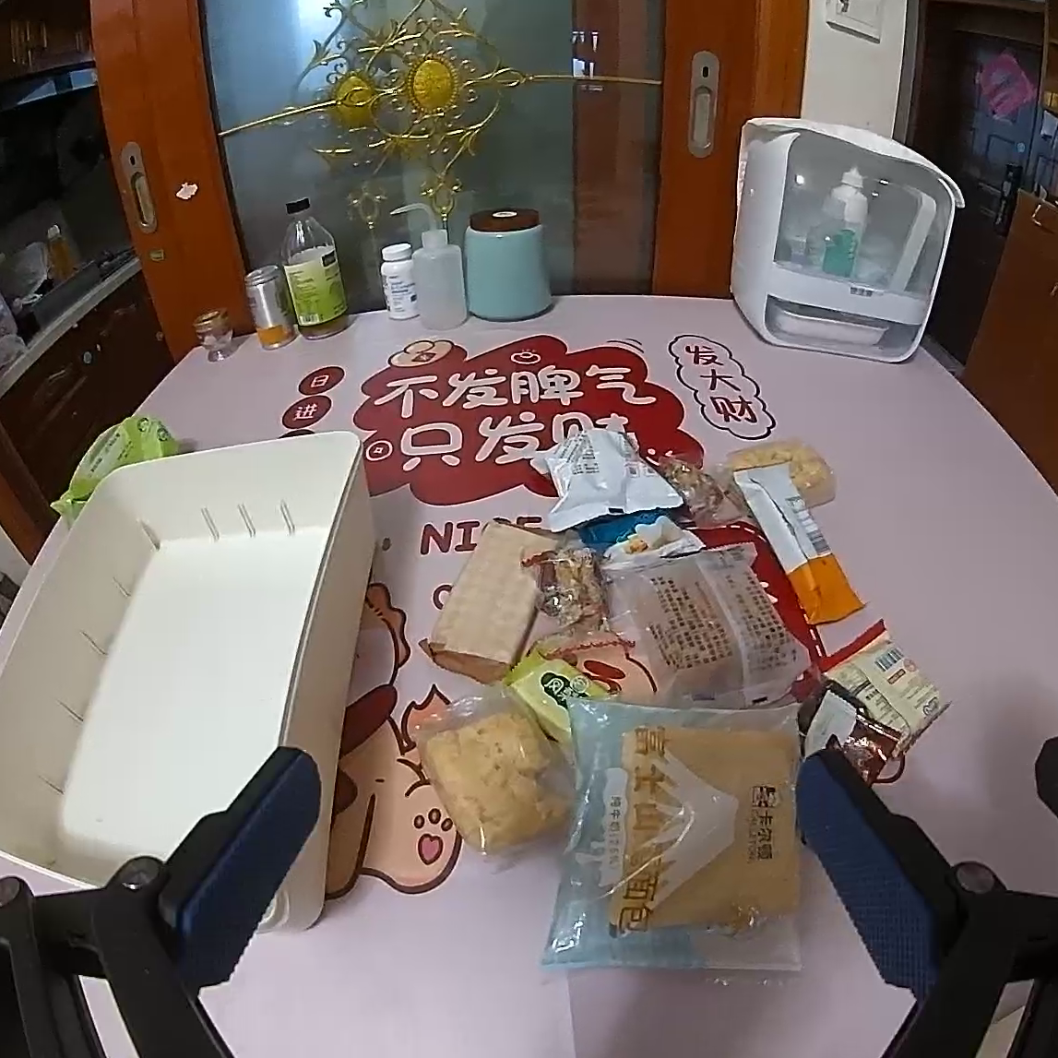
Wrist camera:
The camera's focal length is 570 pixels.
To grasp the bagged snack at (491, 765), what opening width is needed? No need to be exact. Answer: I'd put it at 6 cm.
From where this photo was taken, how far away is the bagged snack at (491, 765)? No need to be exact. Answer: About 28 cm.
